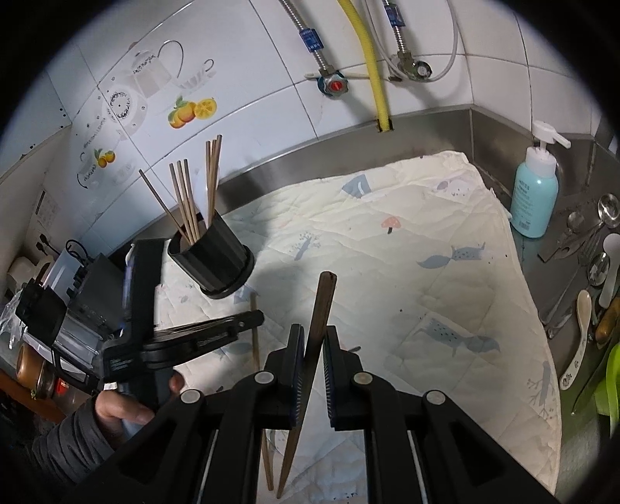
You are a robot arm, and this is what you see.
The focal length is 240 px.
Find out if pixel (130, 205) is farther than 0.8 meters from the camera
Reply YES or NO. NO
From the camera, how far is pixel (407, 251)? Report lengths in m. 0.292 meters
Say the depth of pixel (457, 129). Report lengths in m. 0.328 meters
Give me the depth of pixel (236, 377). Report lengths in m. 0.269 meters
